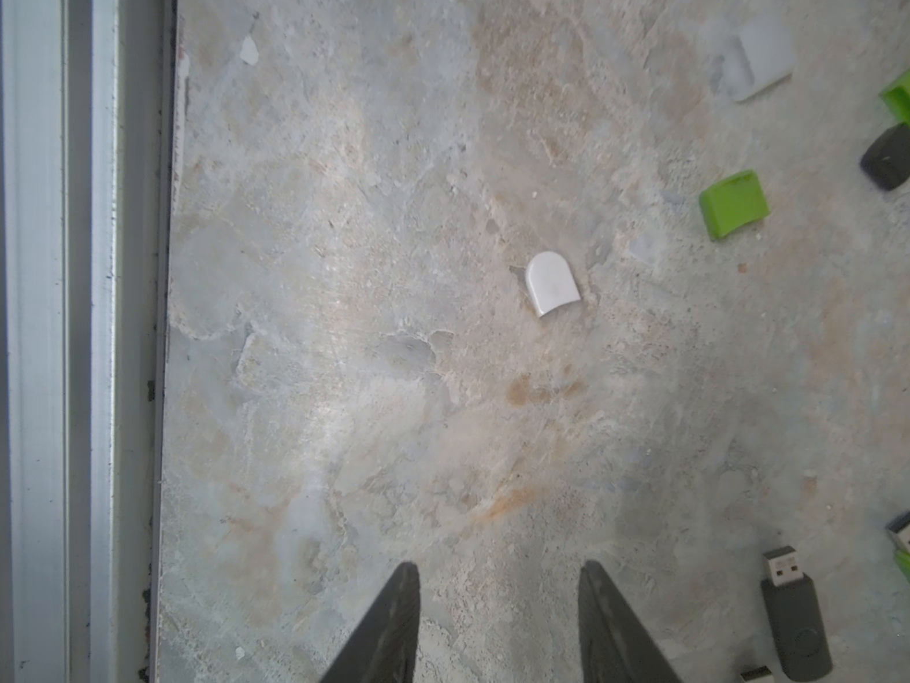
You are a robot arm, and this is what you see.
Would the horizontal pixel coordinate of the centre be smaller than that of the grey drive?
yes
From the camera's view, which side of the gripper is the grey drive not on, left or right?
left
